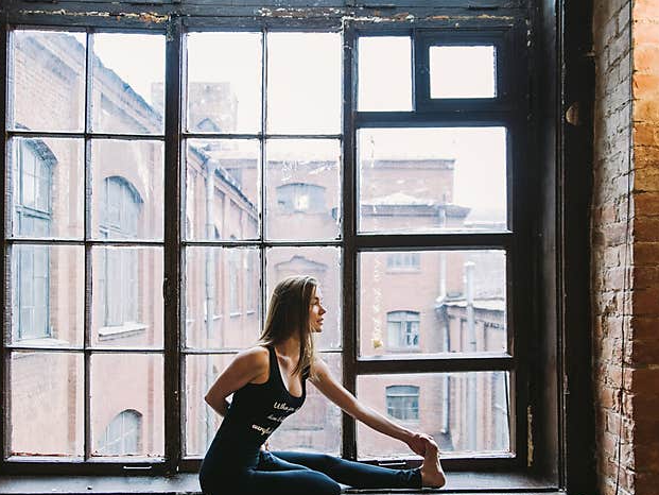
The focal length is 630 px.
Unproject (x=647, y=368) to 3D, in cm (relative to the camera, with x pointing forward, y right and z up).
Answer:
(204, 106, -40)

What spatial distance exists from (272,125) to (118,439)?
4.78ft

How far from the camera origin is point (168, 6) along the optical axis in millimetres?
2672

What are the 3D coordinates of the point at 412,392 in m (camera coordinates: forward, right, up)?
(2.61, 0.35, -0.61)

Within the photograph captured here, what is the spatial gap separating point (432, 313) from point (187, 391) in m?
1.07

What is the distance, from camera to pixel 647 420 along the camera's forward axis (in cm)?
203

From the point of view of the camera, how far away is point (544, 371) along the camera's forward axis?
252 cm

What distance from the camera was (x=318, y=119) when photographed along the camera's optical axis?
2.67 meters

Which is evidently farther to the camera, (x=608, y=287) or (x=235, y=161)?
(x=235, y=161)

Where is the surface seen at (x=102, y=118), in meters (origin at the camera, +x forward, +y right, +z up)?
(2.66, -0.94, 0.53)

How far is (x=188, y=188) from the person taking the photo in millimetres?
2657

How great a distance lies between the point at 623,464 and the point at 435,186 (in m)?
1.28

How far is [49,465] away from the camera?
257 cm

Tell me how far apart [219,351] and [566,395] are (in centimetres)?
139

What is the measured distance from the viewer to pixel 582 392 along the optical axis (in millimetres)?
2311

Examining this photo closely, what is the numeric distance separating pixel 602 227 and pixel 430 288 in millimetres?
716

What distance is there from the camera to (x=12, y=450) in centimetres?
261

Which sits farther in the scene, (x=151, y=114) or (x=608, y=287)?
(x=151, y=114)

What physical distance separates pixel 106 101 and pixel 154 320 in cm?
93

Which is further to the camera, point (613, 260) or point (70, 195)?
point (70, 195)

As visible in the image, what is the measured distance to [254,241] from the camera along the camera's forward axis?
103 inches
